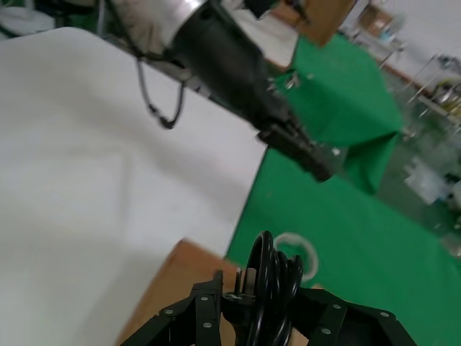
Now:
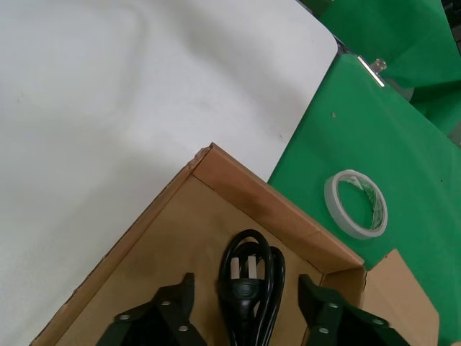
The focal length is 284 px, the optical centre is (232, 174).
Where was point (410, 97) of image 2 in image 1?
[344, 155]
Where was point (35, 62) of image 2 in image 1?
[63, 202]
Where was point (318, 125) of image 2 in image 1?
[259, 204]
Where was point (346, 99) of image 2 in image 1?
[278, 179]
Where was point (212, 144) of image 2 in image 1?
[184, 238]
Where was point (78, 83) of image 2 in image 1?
[91, 210]
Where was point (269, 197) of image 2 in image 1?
[225, 265]
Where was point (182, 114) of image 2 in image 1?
[161, 217]
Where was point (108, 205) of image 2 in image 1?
[121, 289]
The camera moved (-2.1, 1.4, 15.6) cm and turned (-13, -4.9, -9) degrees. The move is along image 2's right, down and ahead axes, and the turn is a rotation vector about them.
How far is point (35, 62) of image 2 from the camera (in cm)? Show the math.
Same point in image 1: (63, 202)
Lens distortion: small
With the camera's turn undone = (63, 202) rotated by (13, 4.9, 9) degrees = (95, 113)
Shift in x = 95 - 35 = 60 px
Pixels from centre = 95 - 232 = -137 px
Depth = (focal length × move right - pixels from centre × move ahead) / shift = (284 × (-2.1) - (-137) × 15.6) / 60 = (-596.4 - (-2137.2)) / 60 = 1540.8 / 60 = 25.7 cm
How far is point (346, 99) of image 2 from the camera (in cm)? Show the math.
Same point in image 1: (278, 179)
Lens distortion: small
With the camera's turn undone = (278, 179) rotated by (13, 4.9, 9) degrees = (308, 123)
Shift in x = 308 - 346 = -38 px
Pixels from centre = 308 - 232 = 76 px
Depth = (focal length × move right - pixels from centre × move ahead) / shift = (284 × (-2.1) - 76 × 15.6) / (-38) = (-596.4 - 1185.6) / (-38) = -1782 / (-38) = 46.9 cm
